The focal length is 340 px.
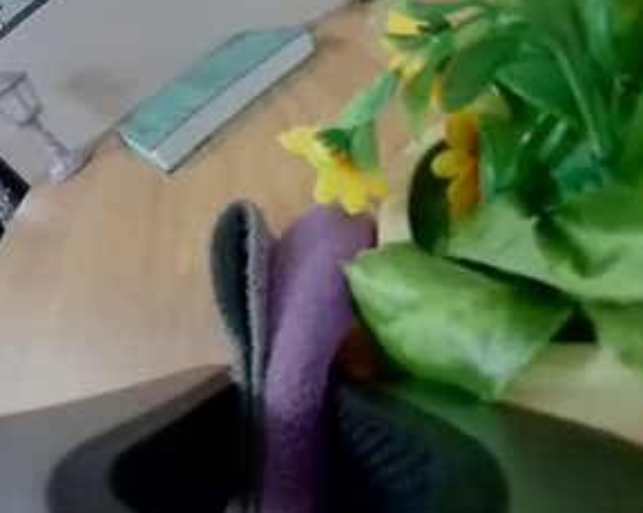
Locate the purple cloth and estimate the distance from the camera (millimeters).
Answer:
[302, 349], 94 millimeters

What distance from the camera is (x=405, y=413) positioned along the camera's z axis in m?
0.080

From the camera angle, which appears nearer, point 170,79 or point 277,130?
point 277,130

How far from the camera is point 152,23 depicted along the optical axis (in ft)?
1.274

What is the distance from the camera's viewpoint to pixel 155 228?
25.8 centimetres

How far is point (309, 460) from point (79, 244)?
0.315 m

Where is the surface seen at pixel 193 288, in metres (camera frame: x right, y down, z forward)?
(-0.081, 0.022, 0.206)

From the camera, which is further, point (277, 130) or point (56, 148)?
point (56, 148)

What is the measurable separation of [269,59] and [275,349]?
34.2 centimetres

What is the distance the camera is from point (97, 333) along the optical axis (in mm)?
209

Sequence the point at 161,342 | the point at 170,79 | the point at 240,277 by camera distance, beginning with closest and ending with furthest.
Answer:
the point at 240,277, the point at 161,342, the point at 170,79

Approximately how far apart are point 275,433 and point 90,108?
59.4 centimetres

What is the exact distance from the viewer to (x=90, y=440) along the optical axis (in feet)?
0.181

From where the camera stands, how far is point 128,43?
39.6 centimetres

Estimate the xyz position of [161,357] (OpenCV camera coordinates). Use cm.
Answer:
(-9.1, 6.2, 18.2)

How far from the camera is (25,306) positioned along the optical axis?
25.8 cm

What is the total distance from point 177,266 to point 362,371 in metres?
0.167

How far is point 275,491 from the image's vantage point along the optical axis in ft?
0.311
